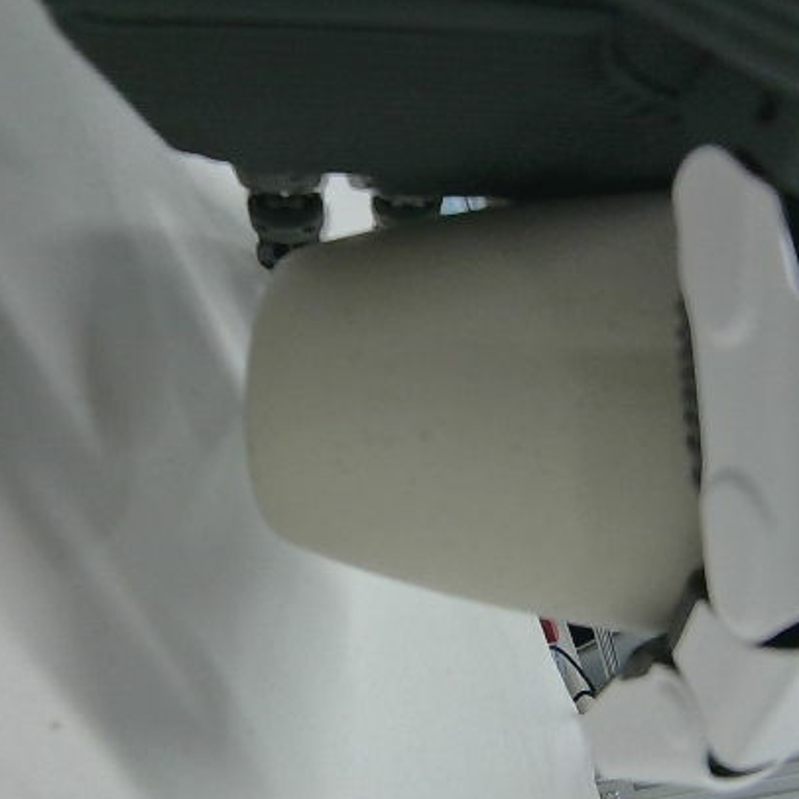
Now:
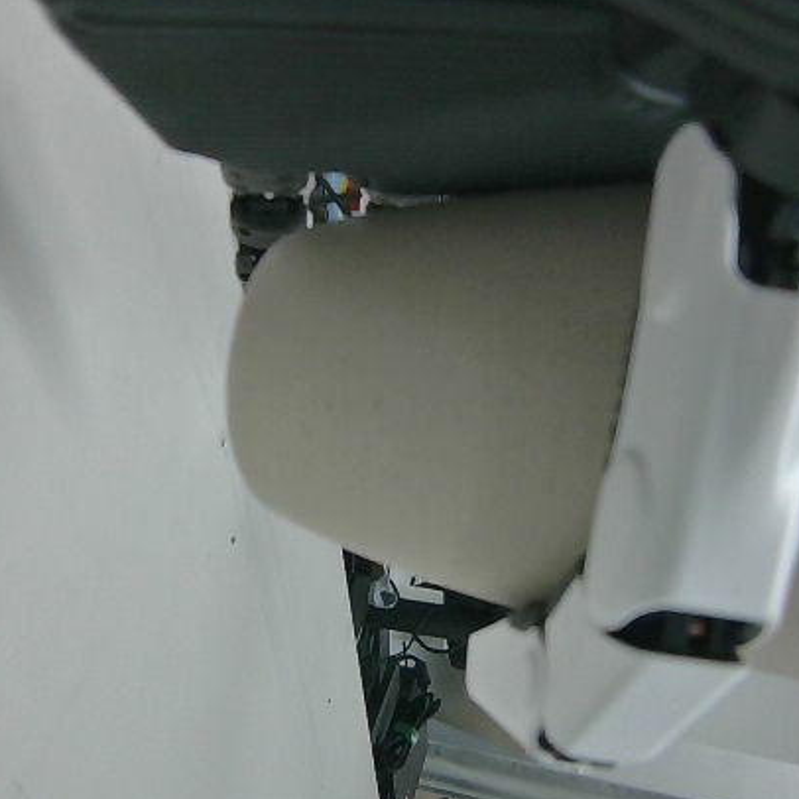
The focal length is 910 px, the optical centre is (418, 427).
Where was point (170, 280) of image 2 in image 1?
[559, 797]
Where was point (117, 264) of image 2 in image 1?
out of view
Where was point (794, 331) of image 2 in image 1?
moved
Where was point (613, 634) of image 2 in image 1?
on the gripper
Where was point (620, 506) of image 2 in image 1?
moved
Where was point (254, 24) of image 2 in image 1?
on the gripper
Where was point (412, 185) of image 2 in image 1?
on the gripper
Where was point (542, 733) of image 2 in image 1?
on the gripper
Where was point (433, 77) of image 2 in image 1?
on the gripper
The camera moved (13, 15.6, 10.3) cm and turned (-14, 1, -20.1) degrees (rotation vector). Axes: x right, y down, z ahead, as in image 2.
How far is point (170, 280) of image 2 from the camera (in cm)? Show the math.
Same point in image 1: (559, 797)
Lens distortion: small
With the camera's turn undone = (559, 797) rotated by (14, -1, 20.1) degrees = (445, 581)
Parallax in y = 581 − 280 = 301 px
Pixels from centre = 581 − 427 = 154 px
Depth = (focal length × move down − pixels from centre × move ahead) / parallax = (910 × 15.6 − 154 × 10.3) / 301 = (14196 − 1586.2) / 301 = 12609.8 / 301 = 41.9 cm
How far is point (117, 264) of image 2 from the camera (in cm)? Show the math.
Same point in image 1: out of view, so can't triangulate
Estimated depth ≈ 37.4 cm
